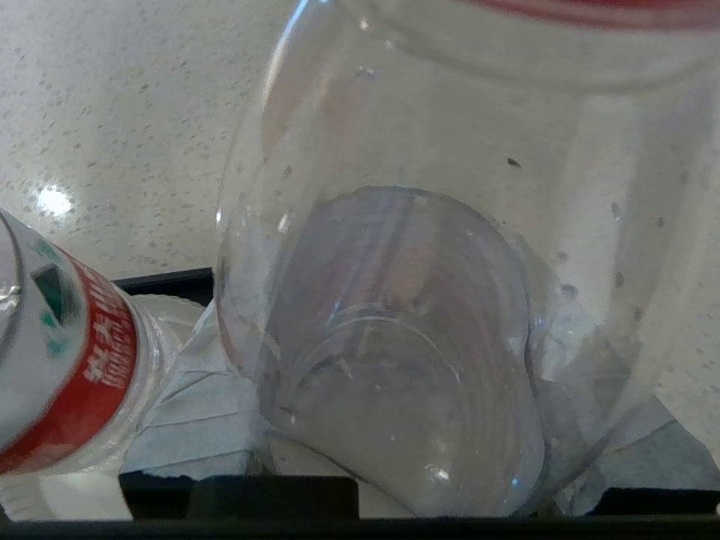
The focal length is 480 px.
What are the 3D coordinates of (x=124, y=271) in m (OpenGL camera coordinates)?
(-0.093, 0.000, -0.189)

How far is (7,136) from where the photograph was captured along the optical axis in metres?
0.203

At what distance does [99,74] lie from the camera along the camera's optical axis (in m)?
0.224

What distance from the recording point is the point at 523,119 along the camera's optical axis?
223 mm

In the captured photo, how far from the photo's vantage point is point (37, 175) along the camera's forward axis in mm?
202

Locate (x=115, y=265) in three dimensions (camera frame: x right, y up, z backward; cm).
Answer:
(-9.7, 0.2, -18.9)

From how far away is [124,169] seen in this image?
0.211m

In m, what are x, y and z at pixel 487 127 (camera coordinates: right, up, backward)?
(0.058, 0.065, -0.224)

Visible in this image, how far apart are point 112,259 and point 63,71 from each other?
0.100 metres

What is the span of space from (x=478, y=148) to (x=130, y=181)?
0.507 feet

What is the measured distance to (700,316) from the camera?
18.7 cm

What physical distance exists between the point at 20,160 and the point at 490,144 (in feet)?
0.669

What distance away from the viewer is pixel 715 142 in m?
0.214

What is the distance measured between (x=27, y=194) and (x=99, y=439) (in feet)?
0.428

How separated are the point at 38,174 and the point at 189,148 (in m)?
0.063

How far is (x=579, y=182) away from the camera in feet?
0.692

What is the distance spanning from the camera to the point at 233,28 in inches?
9.56
